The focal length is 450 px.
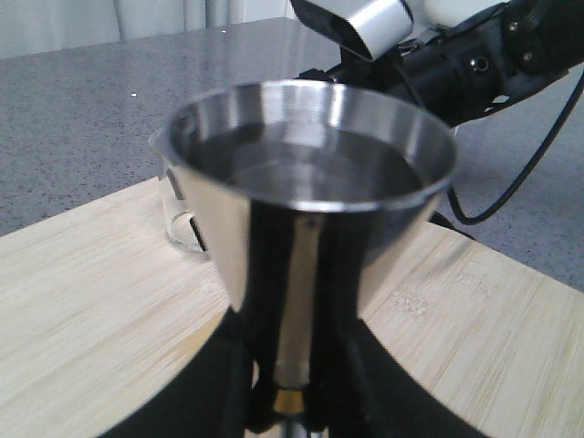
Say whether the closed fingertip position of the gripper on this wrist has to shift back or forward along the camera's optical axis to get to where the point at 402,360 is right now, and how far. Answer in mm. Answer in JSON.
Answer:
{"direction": "forward", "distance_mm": 96}

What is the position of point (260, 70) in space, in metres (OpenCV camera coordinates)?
(-0.042, -0.170, 0.590)

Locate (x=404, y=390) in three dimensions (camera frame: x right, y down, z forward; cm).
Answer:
(1.8, 3.0, 7.3)

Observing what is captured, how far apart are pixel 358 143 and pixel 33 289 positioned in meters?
0.196

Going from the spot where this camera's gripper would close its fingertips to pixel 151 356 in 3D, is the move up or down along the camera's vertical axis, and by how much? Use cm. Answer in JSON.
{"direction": "down", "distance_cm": 3.6}

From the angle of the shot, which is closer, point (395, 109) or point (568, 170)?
point (395, 109)

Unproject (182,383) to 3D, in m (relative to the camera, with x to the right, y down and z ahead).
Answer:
(-0.018, 0.029, 0.073)

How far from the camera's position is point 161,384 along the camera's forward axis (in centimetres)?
18.9

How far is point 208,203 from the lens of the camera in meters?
0.065

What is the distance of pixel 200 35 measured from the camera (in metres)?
0.692

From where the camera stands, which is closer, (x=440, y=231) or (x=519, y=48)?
(x=519, y=48)

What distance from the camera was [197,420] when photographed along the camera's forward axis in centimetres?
6.4

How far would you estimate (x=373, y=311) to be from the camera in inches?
9.30

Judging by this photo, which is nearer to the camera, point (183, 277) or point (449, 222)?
point (183, 277)

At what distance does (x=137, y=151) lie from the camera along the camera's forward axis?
377 millimetres

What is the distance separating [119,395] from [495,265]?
222 millimetres

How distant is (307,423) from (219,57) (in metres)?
0.587

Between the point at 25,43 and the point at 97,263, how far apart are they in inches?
16.64

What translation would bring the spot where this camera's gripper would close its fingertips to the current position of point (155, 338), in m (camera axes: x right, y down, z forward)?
(-0.062, 0.030, 0.091)

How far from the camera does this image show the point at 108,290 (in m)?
0.227

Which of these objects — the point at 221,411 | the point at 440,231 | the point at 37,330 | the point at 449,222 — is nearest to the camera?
the point at 221,411

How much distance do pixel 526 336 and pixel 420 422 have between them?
0.661 feet

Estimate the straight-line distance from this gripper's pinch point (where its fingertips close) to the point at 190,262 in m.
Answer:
0.144

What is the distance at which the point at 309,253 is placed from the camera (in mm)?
63

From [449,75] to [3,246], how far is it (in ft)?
0.883

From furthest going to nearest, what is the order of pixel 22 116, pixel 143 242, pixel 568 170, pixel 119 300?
pixel 568 170 > pixel 22 116 > pixel 143 242 > pixel 119 300

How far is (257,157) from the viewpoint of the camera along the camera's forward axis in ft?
0.306
